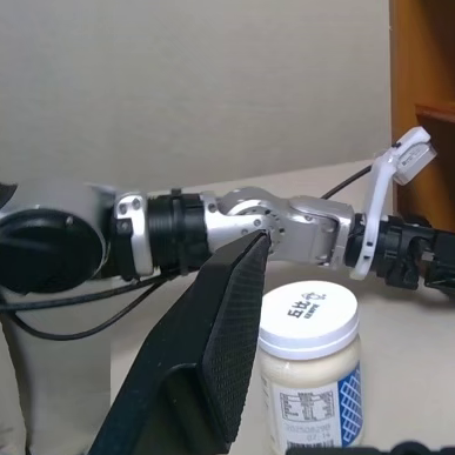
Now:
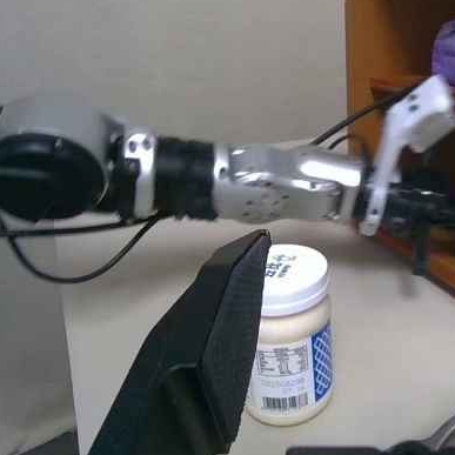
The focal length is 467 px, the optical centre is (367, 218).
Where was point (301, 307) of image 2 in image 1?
[327, 351]
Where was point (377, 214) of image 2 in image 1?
moved
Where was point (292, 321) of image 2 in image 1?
[317, 365]
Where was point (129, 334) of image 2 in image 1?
hidden
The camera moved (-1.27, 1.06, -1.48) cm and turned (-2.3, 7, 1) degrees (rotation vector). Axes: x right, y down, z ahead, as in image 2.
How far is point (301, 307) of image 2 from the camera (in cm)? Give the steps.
In image 1: (327, 351)
Lens distortion: small
Corrected for the turn = (327, 351) rotated by (2.3, -7, -1) degrees = (272, 334)
Parallax in x = 272 − 301 = -29 px
Pixels from centre = 272 − 367 = -95 px
Depth = (focal length × move right − pixels from centre × move ahead) ÷ parallax = (467 × (-1.27) − (-95) × (-1.48)) ÷ (-29) = (-593.09 − 140.6) ÷ (-29) = -733.69 ÷ (-29) = 25.3 cm
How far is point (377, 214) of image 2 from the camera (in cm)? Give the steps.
In image 1: it moved, so can't triangulate
Depth by eye ≈ 34.9 cm
